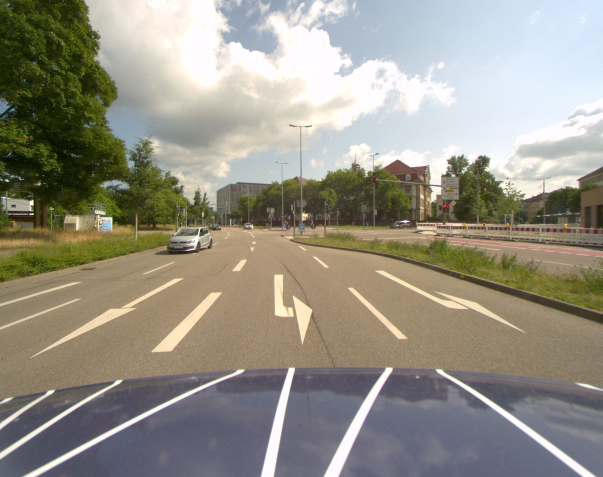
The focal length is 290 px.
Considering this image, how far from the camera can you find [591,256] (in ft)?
43.3

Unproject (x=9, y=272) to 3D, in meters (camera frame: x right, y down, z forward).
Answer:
(-8.62, 0.99, 8.25)

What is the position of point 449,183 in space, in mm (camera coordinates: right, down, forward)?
(15277, -5695, 30167)

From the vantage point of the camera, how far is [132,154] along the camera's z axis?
16.5m

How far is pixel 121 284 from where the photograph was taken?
27.5 ft

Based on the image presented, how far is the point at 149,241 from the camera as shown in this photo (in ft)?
60.2

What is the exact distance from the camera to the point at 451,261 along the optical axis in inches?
406

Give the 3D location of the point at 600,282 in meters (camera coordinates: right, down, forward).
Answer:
(6.31, 0.91, 6.37)

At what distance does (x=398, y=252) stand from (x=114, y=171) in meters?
16.6

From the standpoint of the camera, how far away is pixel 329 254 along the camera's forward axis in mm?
14149

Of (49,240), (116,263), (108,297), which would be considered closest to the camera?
(108,297)

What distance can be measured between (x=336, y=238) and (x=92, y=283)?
1629 cm

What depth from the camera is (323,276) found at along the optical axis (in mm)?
8899

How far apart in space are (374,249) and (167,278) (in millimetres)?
9803

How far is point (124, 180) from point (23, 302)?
37.5 feet

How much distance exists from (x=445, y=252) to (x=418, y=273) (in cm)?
269

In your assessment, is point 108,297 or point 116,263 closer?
point 108,297

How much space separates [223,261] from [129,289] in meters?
5.38

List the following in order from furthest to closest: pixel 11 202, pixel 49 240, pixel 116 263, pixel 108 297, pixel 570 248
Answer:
pixel 11 202
pixel 49 240
pixel 570 248
pixel 116 263
pixel 108 297

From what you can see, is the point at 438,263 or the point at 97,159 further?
the point at 97,159

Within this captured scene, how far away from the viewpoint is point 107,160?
715 inches

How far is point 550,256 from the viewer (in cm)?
1335
